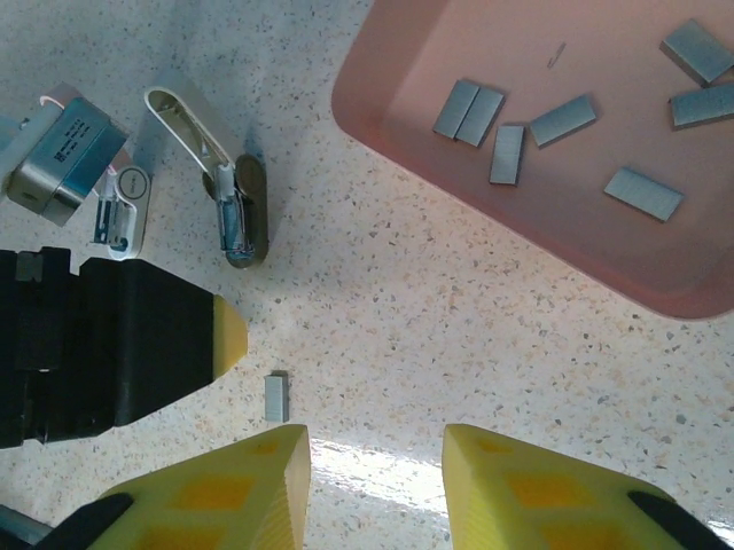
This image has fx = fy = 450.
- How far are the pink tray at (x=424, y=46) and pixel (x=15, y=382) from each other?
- roughly 22.5 centimeters
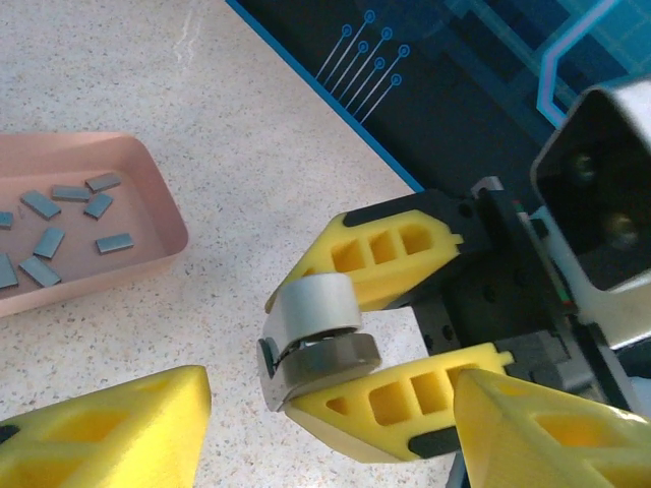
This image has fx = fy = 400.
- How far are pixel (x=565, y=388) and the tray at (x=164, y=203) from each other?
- roughly 32.4 centimeters
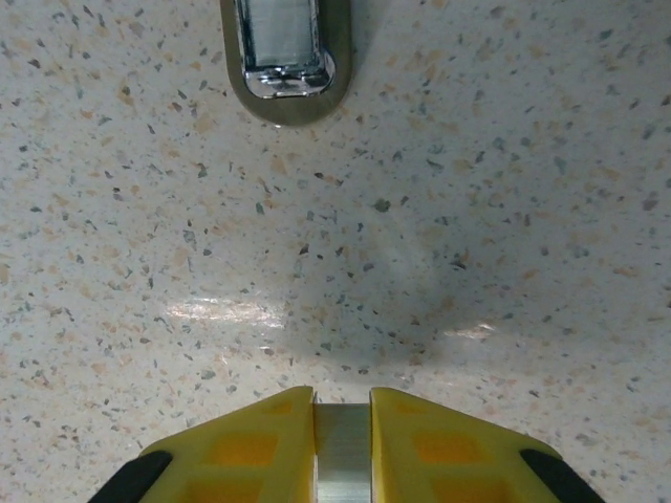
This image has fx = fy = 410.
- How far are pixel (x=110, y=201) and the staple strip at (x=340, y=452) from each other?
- roughly 8.5 centimeters
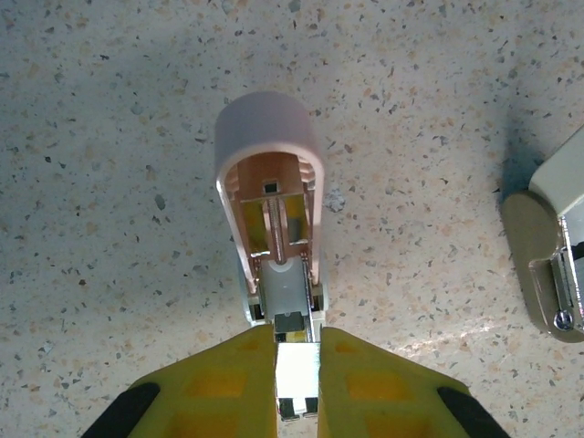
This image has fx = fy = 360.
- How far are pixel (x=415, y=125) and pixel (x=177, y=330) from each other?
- roughly 11.8 centimeters
